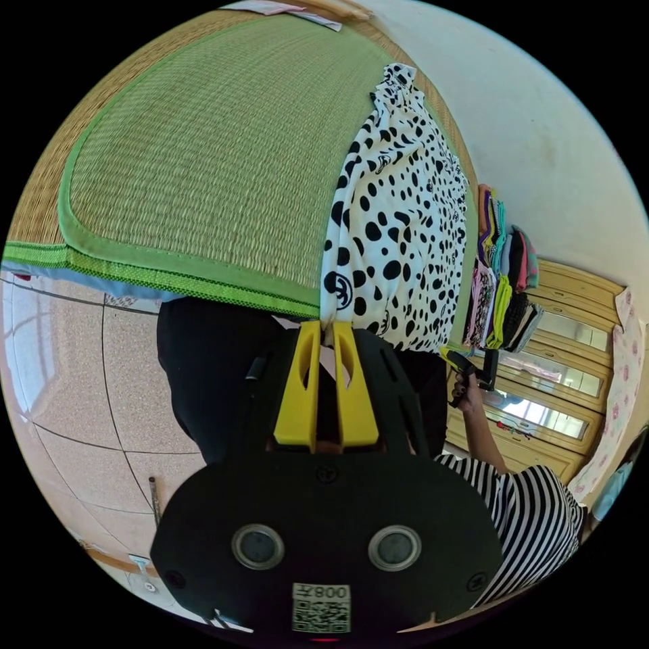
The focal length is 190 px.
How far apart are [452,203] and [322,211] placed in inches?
22.34

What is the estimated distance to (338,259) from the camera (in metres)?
0.19

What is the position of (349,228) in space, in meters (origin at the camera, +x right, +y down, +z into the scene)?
(0.027, -0.122, 0.206)

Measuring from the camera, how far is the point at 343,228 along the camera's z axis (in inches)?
7.38

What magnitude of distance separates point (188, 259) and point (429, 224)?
0.45 metres

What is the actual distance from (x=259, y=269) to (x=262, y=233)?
0.104ft

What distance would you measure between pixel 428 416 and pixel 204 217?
0.64 m

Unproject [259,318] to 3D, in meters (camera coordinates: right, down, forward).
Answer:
(-0.062, -0.012, 0.167)

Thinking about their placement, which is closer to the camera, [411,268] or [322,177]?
[322,177]

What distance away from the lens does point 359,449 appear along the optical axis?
6.2cm

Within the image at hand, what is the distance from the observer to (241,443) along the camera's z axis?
0.06 meters

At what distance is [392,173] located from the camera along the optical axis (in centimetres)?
24.5

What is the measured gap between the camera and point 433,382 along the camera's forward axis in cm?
54.2

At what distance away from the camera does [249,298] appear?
15.3 centimetres

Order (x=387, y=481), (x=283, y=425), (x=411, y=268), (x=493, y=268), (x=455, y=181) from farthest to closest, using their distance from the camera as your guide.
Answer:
(x=493, y=268) → (x=455, y=181) → (x=411, y=268) → (x=283, y=425) → (x=387, y=481)

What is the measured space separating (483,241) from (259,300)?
129.3cm

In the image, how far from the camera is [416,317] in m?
0.37

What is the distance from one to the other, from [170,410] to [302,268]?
90.4 cm

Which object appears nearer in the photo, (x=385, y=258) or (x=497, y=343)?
(x=385, y=258)

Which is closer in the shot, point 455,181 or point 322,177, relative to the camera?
point 322,177

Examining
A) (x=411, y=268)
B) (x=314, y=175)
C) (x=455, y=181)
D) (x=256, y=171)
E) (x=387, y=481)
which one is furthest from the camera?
(x=455, y=181)

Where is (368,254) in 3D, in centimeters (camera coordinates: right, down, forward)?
(5.3, -10.0, 23.3)

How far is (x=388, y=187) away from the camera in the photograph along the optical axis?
245mm
